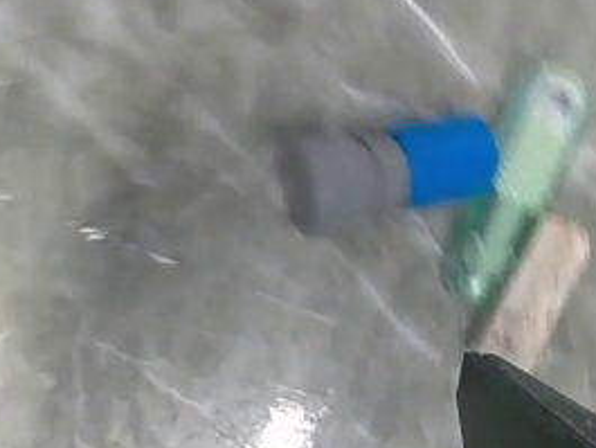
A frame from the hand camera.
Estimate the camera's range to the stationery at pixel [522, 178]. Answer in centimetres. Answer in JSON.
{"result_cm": 30.3}

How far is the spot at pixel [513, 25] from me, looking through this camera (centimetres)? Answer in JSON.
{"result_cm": 31.8}

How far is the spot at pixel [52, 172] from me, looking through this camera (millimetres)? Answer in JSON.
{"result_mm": 283}

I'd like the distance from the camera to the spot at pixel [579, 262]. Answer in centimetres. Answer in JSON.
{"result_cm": 30.7}

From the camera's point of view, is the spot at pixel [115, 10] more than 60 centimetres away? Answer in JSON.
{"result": false}

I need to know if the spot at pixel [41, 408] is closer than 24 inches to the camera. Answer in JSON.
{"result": true}

